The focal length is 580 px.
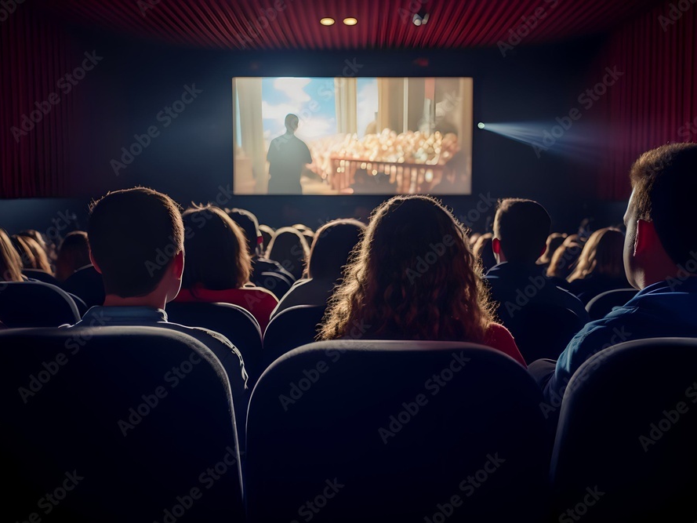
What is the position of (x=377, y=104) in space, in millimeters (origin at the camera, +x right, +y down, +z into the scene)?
(459, -2474, 9140)

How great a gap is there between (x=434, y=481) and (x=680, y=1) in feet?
25.3

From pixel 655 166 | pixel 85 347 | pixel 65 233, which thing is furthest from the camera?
pixel 65 233

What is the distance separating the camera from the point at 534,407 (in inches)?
36.6

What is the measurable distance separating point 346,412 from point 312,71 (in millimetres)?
9040

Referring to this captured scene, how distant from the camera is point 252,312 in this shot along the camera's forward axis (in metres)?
2.57

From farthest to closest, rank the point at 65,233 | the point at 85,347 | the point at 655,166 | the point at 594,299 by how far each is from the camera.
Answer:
the point at 65,233, the point at 594,299, the point at 655,166, the point at 85,347

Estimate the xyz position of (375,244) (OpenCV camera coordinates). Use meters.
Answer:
(0.07, -0.04, 1.45)

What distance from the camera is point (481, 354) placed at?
2.96 feet

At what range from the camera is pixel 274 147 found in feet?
30.3

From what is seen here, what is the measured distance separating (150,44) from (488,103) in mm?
5449

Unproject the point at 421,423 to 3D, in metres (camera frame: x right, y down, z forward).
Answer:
(0.12, 0.26, 0.94)

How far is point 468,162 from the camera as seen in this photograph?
9370 mm

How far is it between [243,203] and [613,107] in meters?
5.93

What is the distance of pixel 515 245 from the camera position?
2602mm

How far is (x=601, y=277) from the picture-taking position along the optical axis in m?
3.15

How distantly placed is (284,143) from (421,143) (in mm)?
2166

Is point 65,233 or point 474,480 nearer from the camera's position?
point 474,480

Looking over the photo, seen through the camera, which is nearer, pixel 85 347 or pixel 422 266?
pixel 85 347

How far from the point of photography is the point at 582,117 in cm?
925

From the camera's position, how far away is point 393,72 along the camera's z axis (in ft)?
30.6

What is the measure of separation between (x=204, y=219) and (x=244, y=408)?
48.5 inches

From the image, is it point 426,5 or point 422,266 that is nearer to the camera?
point 422,266
